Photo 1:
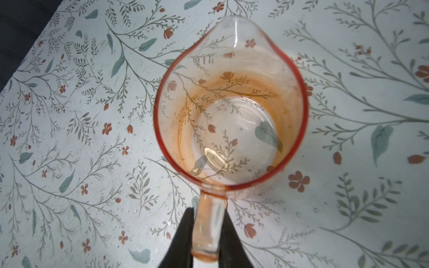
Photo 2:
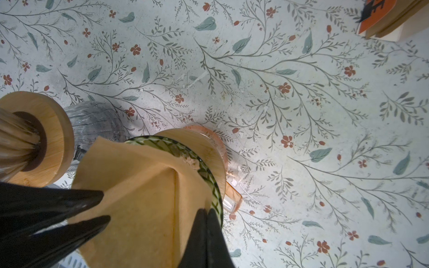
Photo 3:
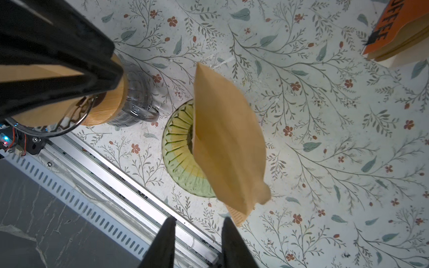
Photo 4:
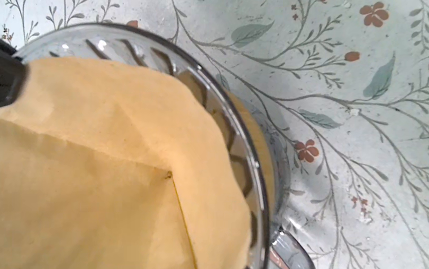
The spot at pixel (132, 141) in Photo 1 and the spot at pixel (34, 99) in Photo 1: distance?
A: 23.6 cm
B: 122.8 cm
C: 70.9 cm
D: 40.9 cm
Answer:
A
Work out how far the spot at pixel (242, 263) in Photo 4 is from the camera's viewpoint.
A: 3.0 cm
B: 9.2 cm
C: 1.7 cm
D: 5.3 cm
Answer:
B
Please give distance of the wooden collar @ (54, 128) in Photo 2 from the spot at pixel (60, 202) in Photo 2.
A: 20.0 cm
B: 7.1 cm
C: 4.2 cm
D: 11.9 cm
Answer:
D
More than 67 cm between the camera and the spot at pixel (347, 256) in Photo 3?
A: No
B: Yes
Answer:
A
